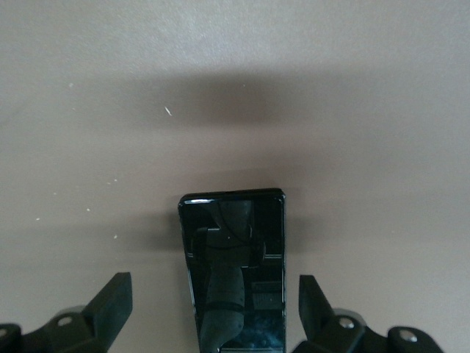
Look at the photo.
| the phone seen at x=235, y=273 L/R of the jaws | Right. |
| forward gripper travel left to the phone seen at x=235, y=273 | 4 centimeters. |
